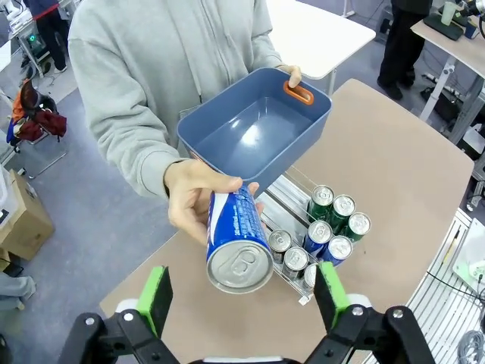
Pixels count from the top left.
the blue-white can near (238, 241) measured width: 48 millimetres
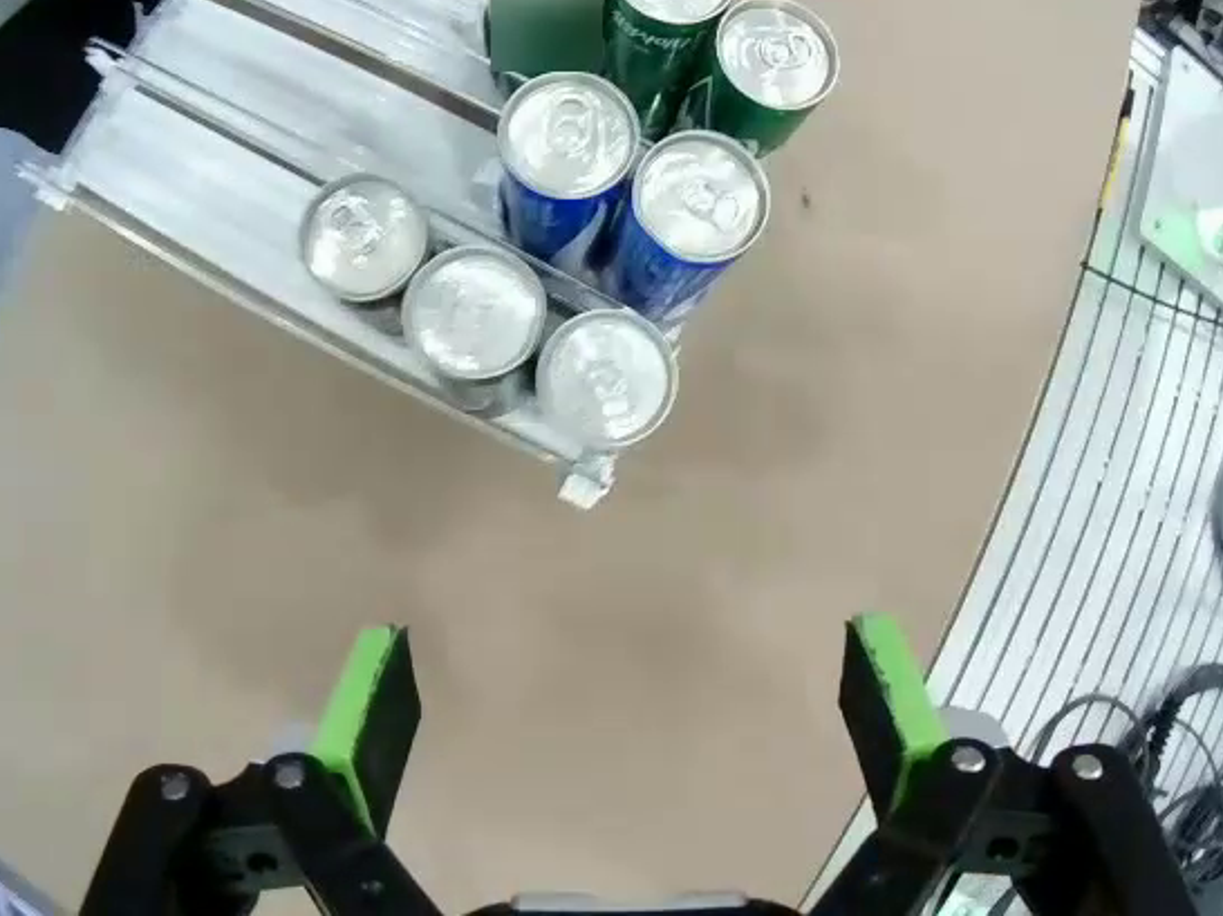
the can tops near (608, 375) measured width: 50 millimetres
